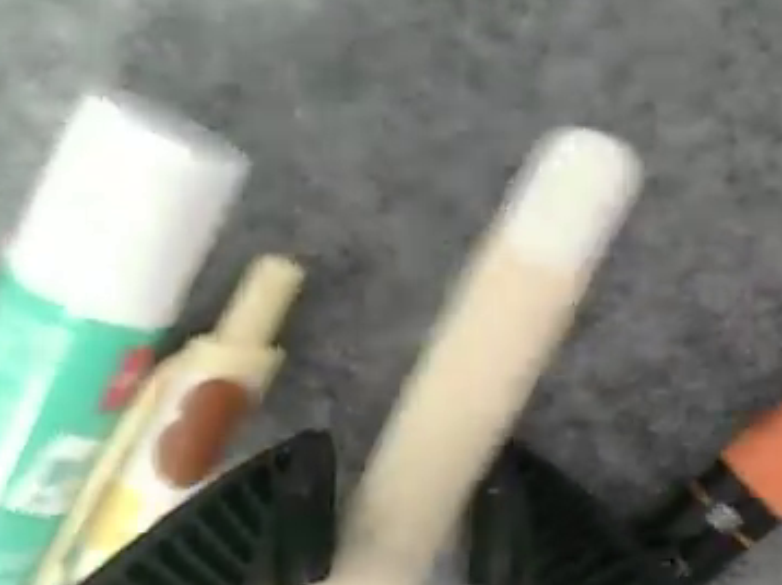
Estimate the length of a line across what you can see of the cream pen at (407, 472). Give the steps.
Physical size: about 1.3 cm
Edge pixels: (370, 455), (467, 501)
Apparent size = sqrt((467 - 370)^2 + (501 - 455)^2) = 107 px
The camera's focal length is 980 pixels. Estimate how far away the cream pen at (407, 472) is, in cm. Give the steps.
Distance from the camera = focal length * physical size / apparent size = 980 * 1.3 / 107 = 11.9 cm
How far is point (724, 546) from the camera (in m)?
0.111
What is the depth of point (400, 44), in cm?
11.4
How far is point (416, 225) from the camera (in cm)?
11.7
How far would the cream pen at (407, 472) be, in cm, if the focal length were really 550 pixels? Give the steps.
Distance from the camera = focal length * physical size / apparent size = 550 * 1.3 / 107 = 6.7 cm
